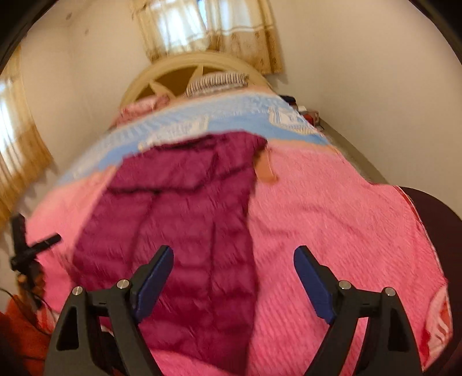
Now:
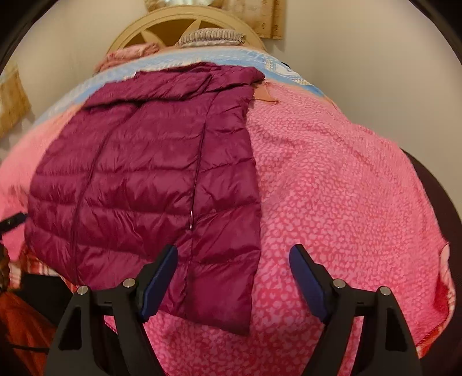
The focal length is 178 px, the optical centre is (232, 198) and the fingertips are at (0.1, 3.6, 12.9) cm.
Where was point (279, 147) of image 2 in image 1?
[275, 239]
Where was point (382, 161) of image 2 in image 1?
[376, 223]
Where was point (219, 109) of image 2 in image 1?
[225, 206]
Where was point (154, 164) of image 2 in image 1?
[179, 262]
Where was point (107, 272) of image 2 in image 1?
[154, 335]
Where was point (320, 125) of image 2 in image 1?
[314, 203]
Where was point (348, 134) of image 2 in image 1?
[344, 200]
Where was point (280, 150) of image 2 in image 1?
[275, 242]
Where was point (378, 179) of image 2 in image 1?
[368, 246]
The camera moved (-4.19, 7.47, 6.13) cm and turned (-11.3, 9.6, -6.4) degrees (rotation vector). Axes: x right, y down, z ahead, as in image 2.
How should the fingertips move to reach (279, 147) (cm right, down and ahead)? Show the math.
Same point in image 1: (275, 239)
Lens distortion: too large to triangulate
Depth ≈ 20.3 cm
Right of the camera ≈ 5.7 cm
Down from the camera ≈ -6.1 cm
From the fingertips = (right, down, depth) − fingertips = (5.7, -6.1, 20.3) − (0.1, 3.6, 12.9) = (5.6, -9.7, 7.4) cm
Is that point where the fingertips would close? no
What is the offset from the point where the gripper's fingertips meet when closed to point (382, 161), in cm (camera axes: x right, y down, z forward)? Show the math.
Same point in image 1: (376, 223)
Lens distortion: too large to triangulate
Depth ≈ 19.6 cm
Right of the camera ≈ 23.0 cm
Down from the camera ≈ -5.7 cm
From the fingertips = (right, down, depth) − fingertips = (23.0, -5.7, 19.6) − (0.1, 3.6, 12.9) = (22.9, -9.3, 6.7) cm
Is that point where the fingertips would close? no
